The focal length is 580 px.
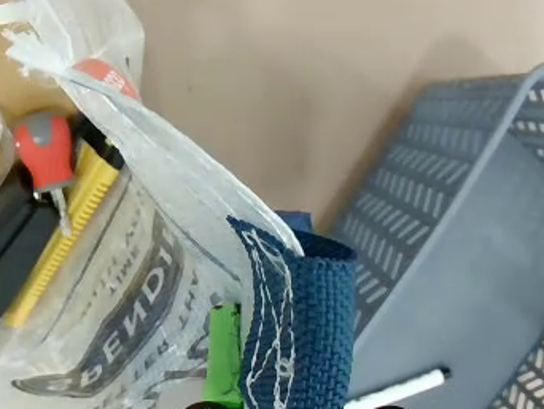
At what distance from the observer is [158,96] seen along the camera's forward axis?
0.963ft

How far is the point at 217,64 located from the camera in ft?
0.975

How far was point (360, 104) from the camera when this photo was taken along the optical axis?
31.0 cm

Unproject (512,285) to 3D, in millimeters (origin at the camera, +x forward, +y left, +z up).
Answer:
(338, -151, -48)

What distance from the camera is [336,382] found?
0.090 meters

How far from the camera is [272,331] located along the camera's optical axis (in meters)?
0.101

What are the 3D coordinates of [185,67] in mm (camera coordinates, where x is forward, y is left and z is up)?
(294, 44, 72)

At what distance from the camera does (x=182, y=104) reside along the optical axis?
0.971 ft

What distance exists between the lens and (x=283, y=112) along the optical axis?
30.5 centimetres

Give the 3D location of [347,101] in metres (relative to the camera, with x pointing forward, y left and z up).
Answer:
(0.309, -0.042, 0.055)

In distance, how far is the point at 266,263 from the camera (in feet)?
0.342

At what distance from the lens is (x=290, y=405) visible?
0.092m
